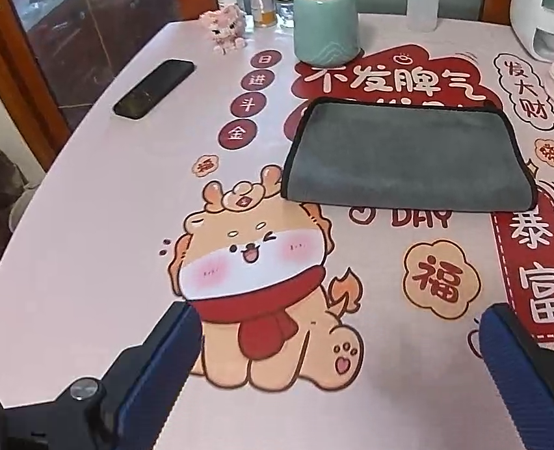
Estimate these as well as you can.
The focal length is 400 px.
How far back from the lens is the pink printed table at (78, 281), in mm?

442 mm

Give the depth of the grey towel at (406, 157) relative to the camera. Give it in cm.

46.1 cm

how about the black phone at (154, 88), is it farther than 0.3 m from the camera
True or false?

True

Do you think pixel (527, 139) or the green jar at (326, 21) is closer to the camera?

Pixel (527, 139)

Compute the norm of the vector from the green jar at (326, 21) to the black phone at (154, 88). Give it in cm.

31.5 cm

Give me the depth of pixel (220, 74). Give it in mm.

658 mm

